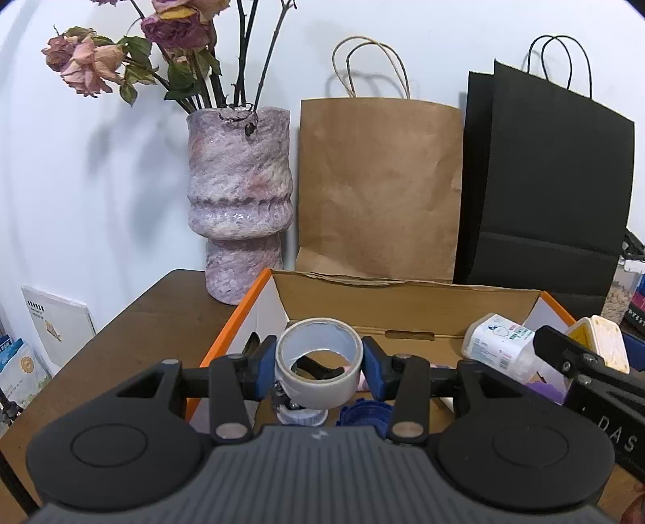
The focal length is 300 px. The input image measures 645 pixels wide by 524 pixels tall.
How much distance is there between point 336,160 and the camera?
0.348m

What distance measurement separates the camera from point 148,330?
0.310 m

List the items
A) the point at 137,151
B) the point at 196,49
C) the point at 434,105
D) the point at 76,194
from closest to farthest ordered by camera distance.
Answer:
the point at 196,49 → the point at 434,105 → the point at 137,151 → the point at 76,194

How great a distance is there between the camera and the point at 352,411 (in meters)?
0.203

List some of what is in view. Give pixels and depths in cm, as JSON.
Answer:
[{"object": "black paper bag", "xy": [544, 194], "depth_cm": 26.8}, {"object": "open cardboard box", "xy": [403, 302], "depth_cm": 31.5}, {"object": "blue ridged cap", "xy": [365, 415], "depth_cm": 20.1}, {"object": "white plastic container", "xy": [500, 347], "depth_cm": 24.4}, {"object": "brown paper bag", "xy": [379, 190], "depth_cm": 34.0}]

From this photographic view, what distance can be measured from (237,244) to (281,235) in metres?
0.089

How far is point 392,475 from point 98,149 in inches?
25.44

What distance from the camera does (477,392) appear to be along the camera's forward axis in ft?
0.239

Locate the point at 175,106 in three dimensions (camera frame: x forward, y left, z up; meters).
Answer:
(0.388, 0.232, 0.260)

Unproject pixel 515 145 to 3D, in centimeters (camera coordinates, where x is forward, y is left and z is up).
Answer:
(25.7, -21.2, 13.5)

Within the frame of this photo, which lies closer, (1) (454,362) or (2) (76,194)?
(1) (454,362)

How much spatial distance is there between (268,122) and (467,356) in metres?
0.326

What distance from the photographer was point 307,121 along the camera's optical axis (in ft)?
1.142

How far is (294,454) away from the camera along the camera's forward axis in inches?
2.03

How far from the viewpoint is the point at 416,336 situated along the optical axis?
0.327 metres

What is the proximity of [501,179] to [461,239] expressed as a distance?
95 millimetres

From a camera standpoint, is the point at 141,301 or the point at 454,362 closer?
the point at 454,362

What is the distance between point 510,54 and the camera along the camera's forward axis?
286mm
